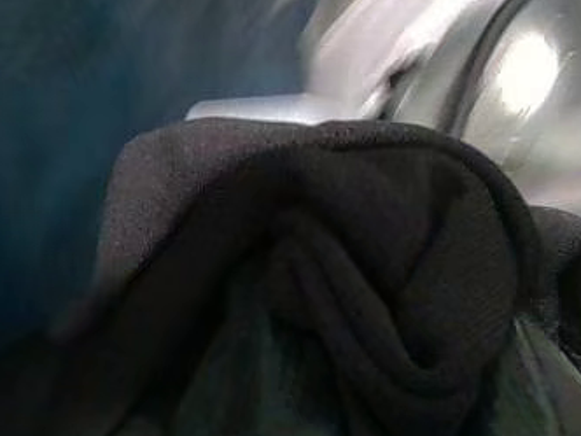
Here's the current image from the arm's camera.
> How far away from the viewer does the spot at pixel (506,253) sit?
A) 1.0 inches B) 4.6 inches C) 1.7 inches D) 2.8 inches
D
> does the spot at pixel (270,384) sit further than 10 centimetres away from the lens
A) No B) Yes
A
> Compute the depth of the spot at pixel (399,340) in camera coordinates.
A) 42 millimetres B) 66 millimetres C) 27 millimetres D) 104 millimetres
B
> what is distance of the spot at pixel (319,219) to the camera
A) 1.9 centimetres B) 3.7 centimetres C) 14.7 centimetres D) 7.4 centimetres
D
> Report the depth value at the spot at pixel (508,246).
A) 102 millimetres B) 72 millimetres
B
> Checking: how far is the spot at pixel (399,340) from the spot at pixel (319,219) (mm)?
15 millimetres
